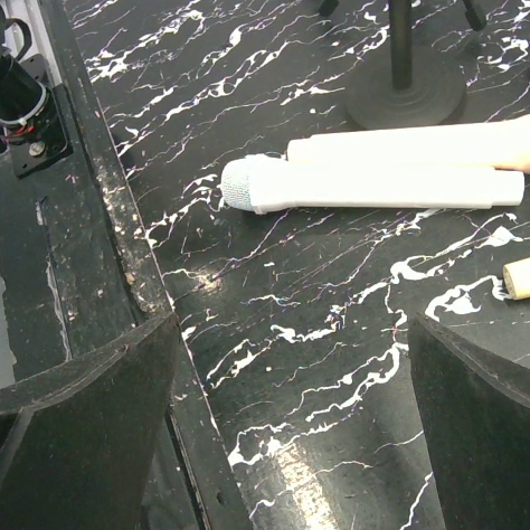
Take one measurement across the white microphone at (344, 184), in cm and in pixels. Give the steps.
Real size ≈ 23.1 cm
Endpoints: (221, 184), (523, 184)
Size in the image = 523 - 221 = 302 px
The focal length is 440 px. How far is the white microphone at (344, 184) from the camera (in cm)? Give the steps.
Depth = focal length × real size / size in the image = 440 × 23.1 / 302 = 33.7 cm
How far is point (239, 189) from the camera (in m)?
0.35
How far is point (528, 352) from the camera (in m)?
0.29
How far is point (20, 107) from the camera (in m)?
0.49
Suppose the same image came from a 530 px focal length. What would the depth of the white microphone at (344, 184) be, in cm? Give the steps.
Depth = focal length × real size / size in the image = 530 × 23.1 / 302 = 40.5 cm
